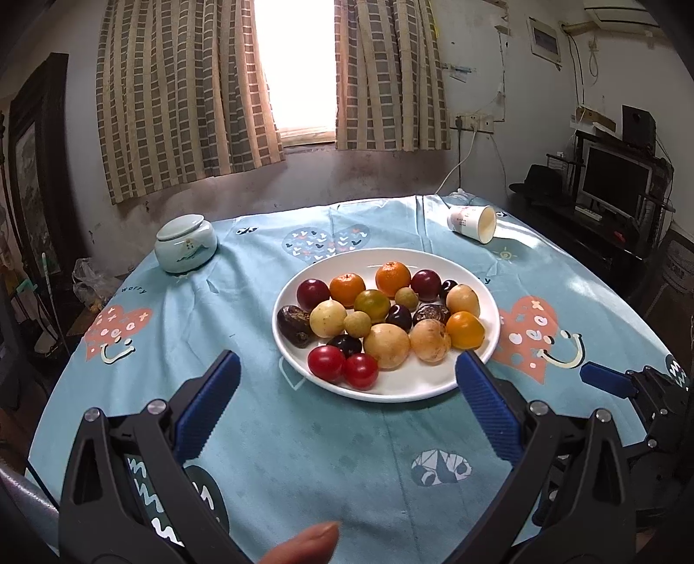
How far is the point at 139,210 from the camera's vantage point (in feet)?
3.200

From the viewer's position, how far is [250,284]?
1.282 feet

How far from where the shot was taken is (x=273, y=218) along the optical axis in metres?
0.623

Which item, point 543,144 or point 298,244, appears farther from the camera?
point 543,144

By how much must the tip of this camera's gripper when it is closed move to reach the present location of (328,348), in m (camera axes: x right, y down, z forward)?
(-0.015, 0.029, 0.093)

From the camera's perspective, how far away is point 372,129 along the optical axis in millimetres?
889

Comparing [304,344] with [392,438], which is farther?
[304,344]

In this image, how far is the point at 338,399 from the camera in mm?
229

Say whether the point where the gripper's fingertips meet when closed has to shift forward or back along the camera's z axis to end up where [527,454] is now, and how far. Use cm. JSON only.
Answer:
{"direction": "back", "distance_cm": 8.5}

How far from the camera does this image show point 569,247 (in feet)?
2.603

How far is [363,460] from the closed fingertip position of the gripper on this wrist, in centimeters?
12.4

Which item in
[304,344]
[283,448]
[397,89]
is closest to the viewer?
[283,448]

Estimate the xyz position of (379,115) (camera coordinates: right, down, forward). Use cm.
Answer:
(11.7, -57.3, 83.3)

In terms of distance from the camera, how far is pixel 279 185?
1.061m

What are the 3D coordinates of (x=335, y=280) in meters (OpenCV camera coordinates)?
(-0.014, 0.008, 0.327)

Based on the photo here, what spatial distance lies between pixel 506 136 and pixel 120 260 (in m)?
2.118

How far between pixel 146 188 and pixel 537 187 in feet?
5.714

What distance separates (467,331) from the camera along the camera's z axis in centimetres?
24.2

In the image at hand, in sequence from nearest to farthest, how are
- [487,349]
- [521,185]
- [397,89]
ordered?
[487,349] → [397,89] → [521,185]

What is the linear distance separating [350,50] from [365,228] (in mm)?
762

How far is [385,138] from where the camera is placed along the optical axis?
879mm

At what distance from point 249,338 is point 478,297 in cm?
28.4

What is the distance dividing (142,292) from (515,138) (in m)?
1.578

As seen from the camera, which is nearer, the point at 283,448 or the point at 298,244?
the point at 283,448

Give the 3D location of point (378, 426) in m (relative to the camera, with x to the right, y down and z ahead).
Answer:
(0.027, 0.130, 0.201)

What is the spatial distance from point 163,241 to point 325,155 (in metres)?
0.787

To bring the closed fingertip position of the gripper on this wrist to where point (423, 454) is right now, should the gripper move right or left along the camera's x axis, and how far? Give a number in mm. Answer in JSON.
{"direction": "right", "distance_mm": 63}
